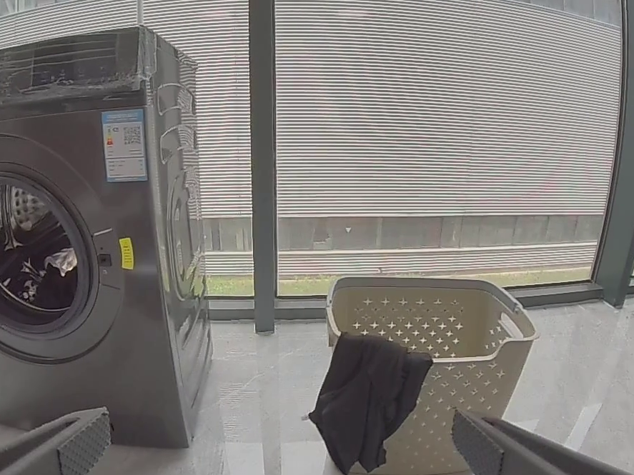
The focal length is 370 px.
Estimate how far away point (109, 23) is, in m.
1.071
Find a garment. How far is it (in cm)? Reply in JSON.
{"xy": [372, 385], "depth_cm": 54.6}
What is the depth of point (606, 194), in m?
1.235
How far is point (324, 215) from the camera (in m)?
1.262
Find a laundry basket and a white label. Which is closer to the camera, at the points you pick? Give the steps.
Laundry basket: pixel (477, 331), depth ≈ 76.4 cm
White label: pixel (124, 126), depth ≈ 53.6 cm
Compare the depths: 53.6 < 76.4
Answer: white label
